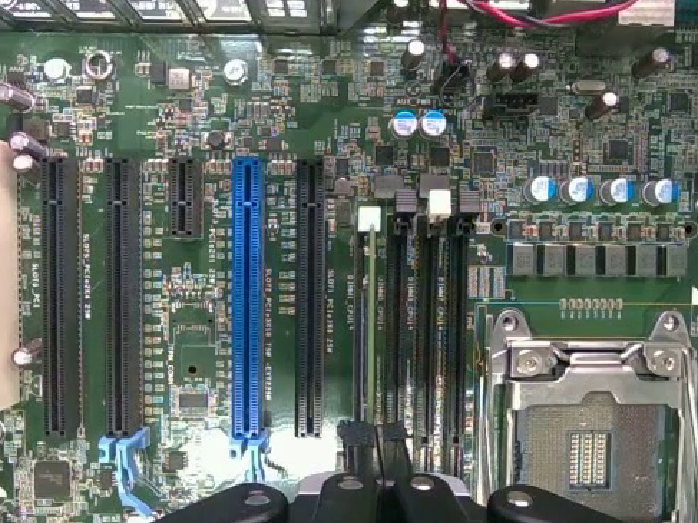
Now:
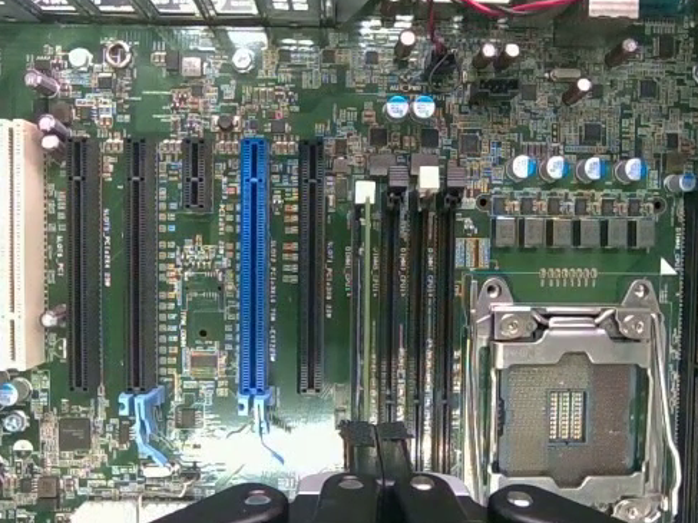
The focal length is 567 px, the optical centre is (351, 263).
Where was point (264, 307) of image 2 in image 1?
[259, 341]
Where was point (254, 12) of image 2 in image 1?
[247, 18]
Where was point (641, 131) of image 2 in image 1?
[671, 148]
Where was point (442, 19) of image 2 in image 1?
[453, 26]
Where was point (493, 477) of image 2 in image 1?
out of view
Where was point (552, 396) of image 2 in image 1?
[573, 438]
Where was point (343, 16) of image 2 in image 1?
[345, 23]
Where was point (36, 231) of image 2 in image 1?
[8, 259]
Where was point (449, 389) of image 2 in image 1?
[460, 431]
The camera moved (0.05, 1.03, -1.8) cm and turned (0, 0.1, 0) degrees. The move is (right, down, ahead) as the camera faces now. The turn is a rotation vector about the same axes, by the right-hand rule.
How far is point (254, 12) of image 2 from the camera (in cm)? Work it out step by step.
Match in image 1: (247, 18)
Lens distortion: small
With the camera's turn undone = (247, 18) rotated by (0, -0.1, 0) degrees = (246, 18)
Disparity in x = 246 - 254 = -8 px, too small to triangulate
Depth ~ 19.4 cm
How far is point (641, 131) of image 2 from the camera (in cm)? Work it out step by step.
Match in image 1: (671, 148)
Lens distortion: small
With the camera's turn undone = (671, 148) rotated by (0, -0.1, 0) degrees = (670, 148)
Disparity in x = 670 - 641 = 29 px
Pixels from centre = 670 - 351 = 319 px
Depth = (focal length * move right - pixels from centre * move ahead) / disparity = (567 * 0.05 - 319 * (-1.8)) / 29 = (28.35 - (-574.2)) / 29 = 602.55 / 29 = 20.8 cm
